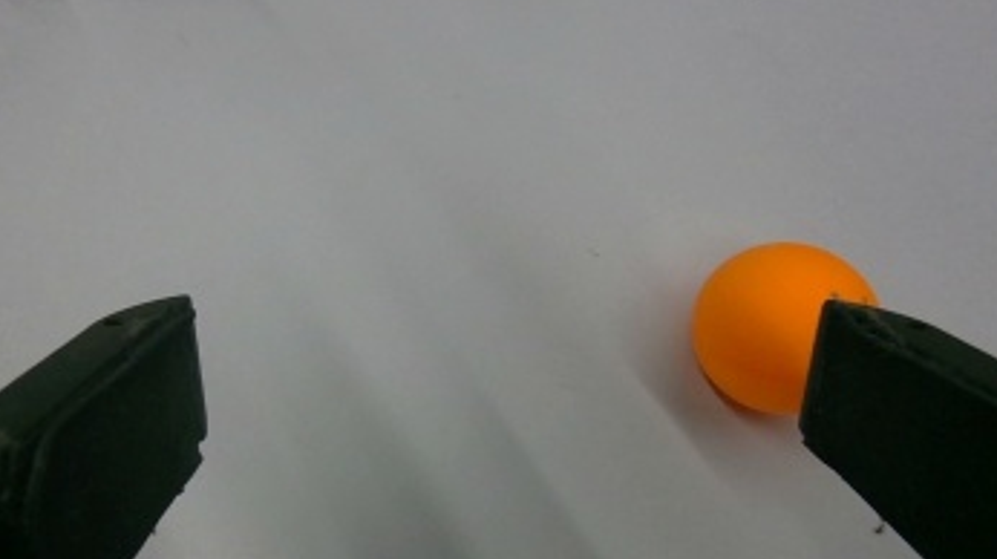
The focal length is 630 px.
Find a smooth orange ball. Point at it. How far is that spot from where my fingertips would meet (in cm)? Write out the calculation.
Where the fingertips would meet: pixel (497, 318), depth ≈ 11.2 cm
Smooth orange ball: pixel (765, 292), depth ≈ 13.5 cm
Forward = object depth - fingertip depth = 13.5 - 11.2 = 2.3 cm
Right of the fingertips ≈ 6.0 cm
Down from the fingertips ≈ -0.4 cm
Distance = √(forward² + right² + down²) = √(2.3² + 6.0² + (-0.4)²) = 6.4 cm
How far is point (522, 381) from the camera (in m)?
0.157
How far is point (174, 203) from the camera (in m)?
0.174
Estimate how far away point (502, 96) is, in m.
0.198
